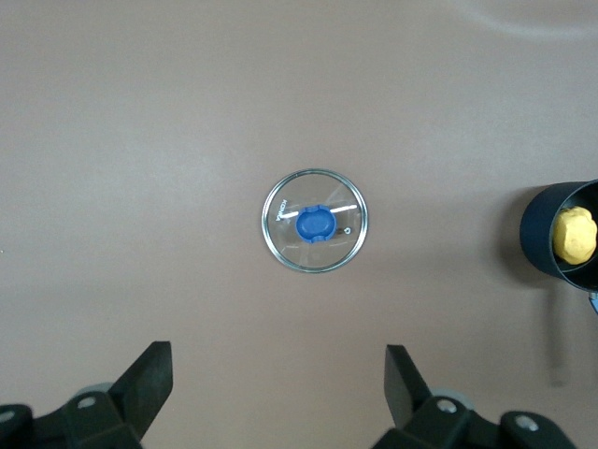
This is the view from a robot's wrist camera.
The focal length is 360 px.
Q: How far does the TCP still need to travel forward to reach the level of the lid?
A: Around 392 mm forward.
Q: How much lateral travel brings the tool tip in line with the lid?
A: Should be 29 mm right.
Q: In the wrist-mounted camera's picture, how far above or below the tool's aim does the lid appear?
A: Nudge it 48 mm up.
